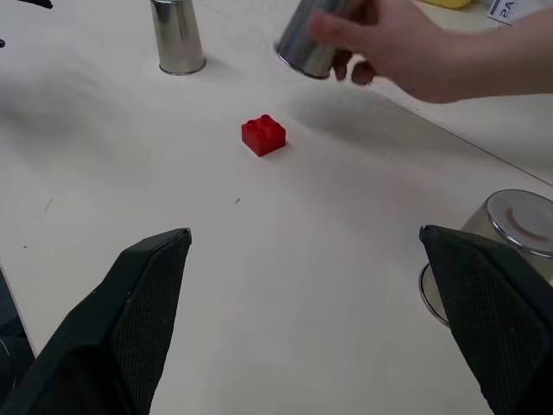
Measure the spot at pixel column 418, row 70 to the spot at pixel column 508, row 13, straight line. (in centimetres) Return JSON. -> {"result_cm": 44.5}
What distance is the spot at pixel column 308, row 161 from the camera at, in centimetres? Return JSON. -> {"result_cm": 31.6}
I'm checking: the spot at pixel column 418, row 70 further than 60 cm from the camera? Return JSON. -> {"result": false}
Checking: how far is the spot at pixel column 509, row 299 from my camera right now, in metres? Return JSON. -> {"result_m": 0.065}
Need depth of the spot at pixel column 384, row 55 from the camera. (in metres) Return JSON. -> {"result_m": 0.248}
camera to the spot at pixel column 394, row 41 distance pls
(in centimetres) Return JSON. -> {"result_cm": 24.2}
